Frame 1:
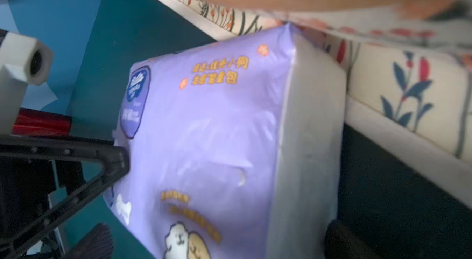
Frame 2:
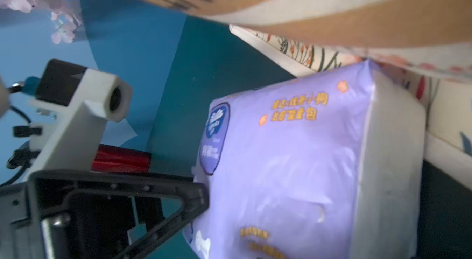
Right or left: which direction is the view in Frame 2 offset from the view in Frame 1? Left
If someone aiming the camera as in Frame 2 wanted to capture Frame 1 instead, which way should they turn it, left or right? Right
